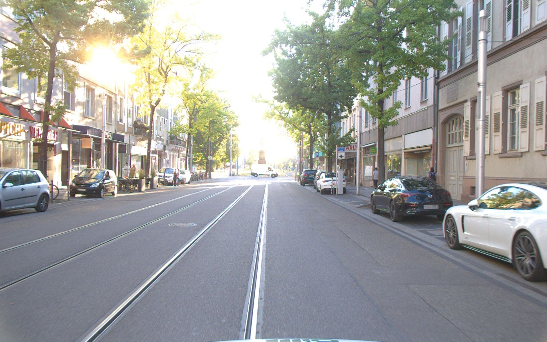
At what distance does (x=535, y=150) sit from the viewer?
1604cm

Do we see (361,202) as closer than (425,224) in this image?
No

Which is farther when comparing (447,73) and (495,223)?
(447,73)

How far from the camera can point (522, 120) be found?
16.8 metres

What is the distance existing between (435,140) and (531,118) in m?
9.17

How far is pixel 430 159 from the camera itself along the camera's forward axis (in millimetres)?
31199

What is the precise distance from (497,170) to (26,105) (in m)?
24.5

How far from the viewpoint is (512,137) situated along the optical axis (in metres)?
18.1

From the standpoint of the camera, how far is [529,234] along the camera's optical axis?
6892mm

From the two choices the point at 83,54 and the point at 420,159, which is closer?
the point at 83,54

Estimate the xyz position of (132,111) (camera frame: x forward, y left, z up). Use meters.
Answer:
(46.50, 14.75, 5.46)

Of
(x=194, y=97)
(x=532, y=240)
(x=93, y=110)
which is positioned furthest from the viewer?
(x=194, y=97)

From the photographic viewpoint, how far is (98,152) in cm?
3772

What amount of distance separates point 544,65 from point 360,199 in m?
12.1

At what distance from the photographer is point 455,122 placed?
2380cm

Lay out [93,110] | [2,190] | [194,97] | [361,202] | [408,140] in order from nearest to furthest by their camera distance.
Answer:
1. [2,190]
2. [361,202]
3. [408,140]
4. [93,110]
5. [194,97]

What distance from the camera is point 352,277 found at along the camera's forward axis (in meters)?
6.76

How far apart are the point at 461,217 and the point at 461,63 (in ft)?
49.1

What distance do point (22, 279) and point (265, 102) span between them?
48912mm

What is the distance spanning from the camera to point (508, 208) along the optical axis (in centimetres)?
785

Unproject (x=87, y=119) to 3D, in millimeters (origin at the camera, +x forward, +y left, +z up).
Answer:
(34788, 14391, 3525)

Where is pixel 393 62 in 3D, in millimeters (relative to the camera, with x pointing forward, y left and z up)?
(20101, -5021, 4405)

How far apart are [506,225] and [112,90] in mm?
37799
